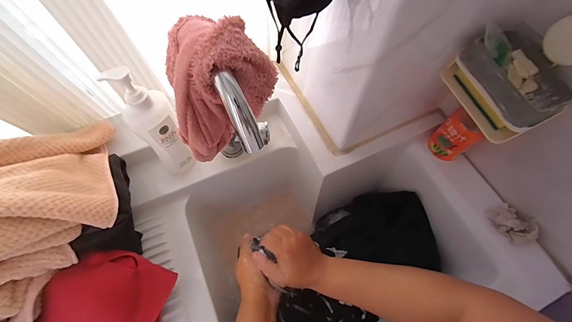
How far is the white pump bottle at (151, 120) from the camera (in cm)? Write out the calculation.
Edges: (114, 67), (189, 169)
Physical size ≈ 19.7 cm
Apparent size = √((189 - 114)² + (169 - 67)²) = 127 px
Focal length ≈ 280 px
Depth = focal length · physical size / apparent size = 280 · 19.7 / 127 = 43.4 cm
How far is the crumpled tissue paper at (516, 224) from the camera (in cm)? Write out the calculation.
Edges: (487, 211), (536, 240)
Physical size ≈ 9.7 cm
Apparent size = √((536 - 487)² + (240 - 211)²) = 57 px
Depth = focal length · physical size / apparent size = 280 · 9.7 / 57 = 47.6 cm
